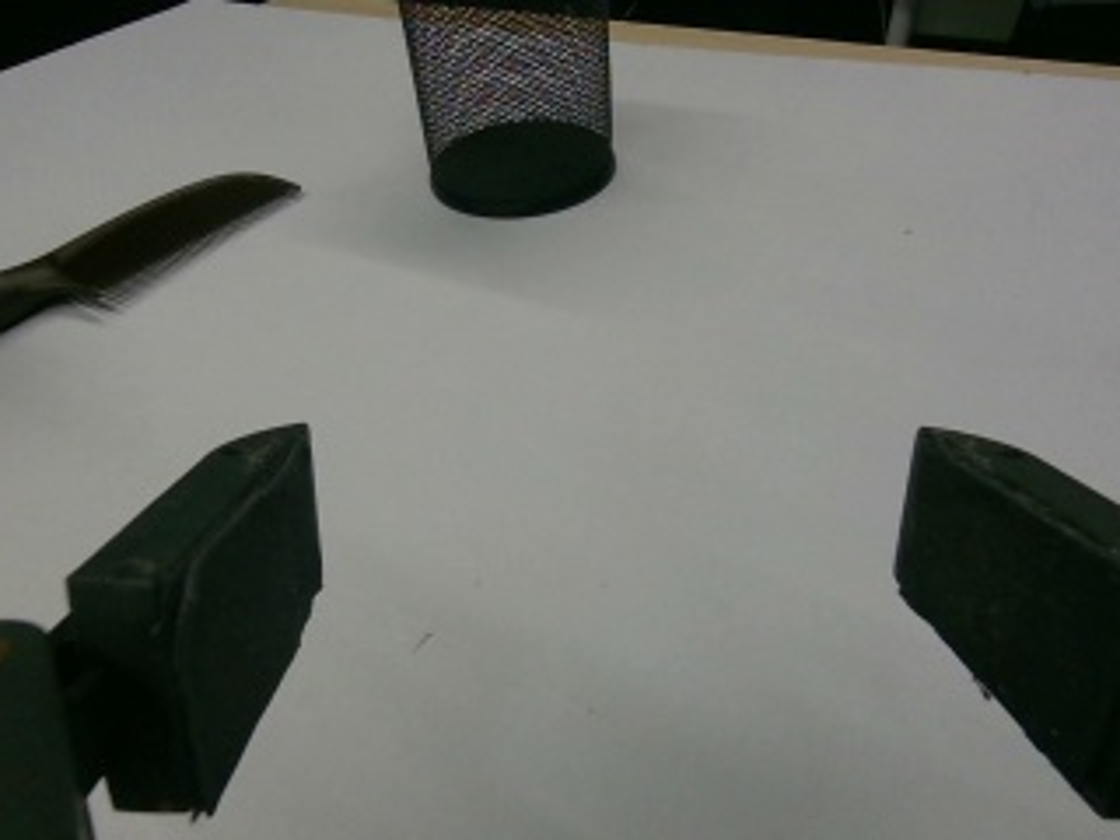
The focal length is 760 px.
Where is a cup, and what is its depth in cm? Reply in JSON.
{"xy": [509, 57], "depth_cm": 27.1}
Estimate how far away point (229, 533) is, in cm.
7.1
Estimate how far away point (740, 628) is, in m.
0.17
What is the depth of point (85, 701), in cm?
6.0
